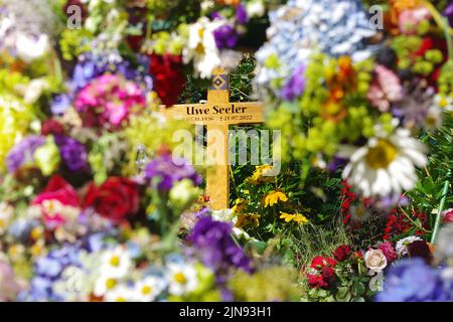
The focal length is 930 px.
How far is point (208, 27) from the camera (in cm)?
115.6
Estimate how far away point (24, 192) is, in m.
1.15
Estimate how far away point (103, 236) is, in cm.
111.8
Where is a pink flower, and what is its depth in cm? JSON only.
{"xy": [109, 101], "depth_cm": 113.2}
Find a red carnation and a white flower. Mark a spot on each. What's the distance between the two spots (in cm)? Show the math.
Red carnation: at (114, 198), depth ≈ 110.8 cm
White flower: at (386, 164), depth ≈ 106.3 cm
Gap across the image ≈ 32.0 cm
Depth gap = 110.8 − 106.3 = 4.5 cm
Straight-line distance = √(gap across the image² + depth gap²) = √(32.0² + 4.5²) = 32.3 cm
